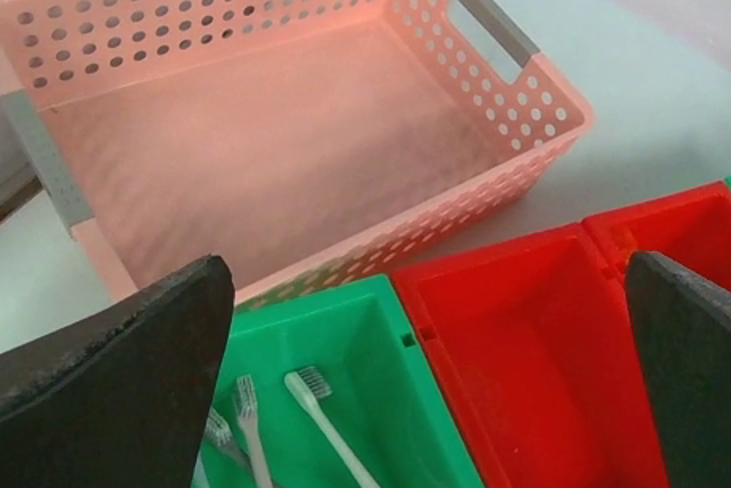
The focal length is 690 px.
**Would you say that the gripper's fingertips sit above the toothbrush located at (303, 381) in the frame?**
Yes.

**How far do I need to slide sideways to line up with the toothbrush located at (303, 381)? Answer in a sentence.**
Lining my fingers up with the toothbrush located at (303, 381) takes a sideways move of 2.5 inches to the left.

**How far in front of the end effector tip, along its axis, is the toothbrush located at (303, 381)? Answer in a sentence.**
Moving straight along its axis, the tool tip reaches the level of the toothbrush located at (303, 381) after 2.7 inches.

